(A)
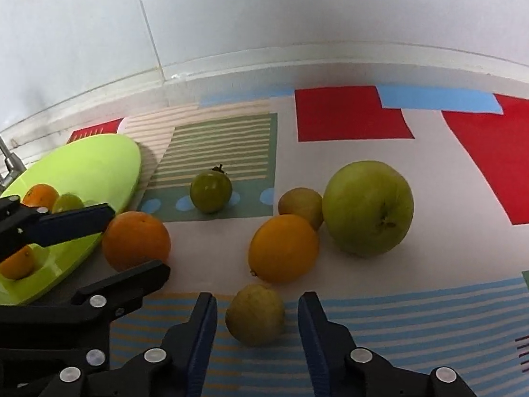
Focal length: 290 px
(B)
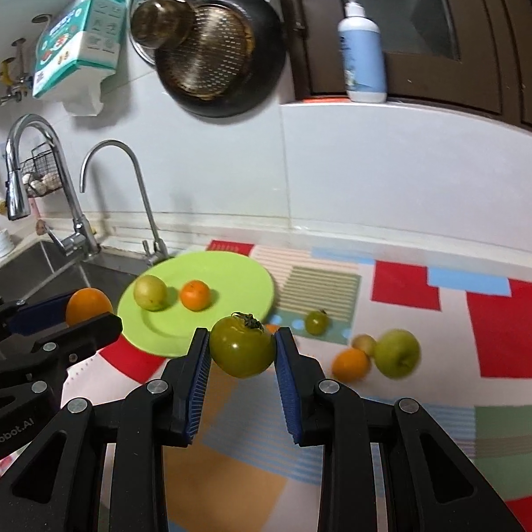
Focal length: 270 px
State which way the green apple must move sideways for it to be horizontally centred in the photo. left
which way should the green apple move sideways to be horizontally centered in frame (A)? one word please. left
